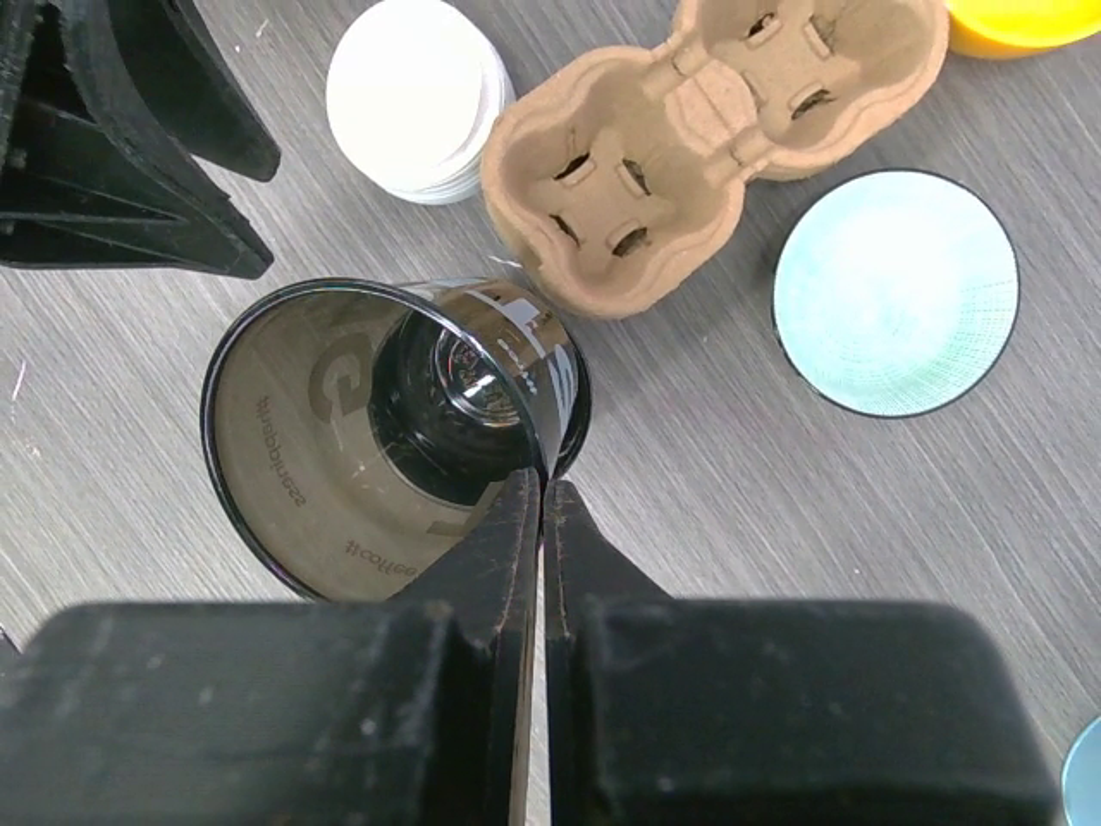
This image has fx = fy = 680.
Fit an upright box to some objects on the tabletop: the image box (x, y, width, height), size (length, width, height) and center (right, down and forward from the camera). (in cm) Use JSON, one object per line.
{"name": "light blue cup", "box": [774, 170, 246, 248], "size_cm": [10.9, 10.9, 5.3], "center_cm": [16.1, -5.7, 33.4]}

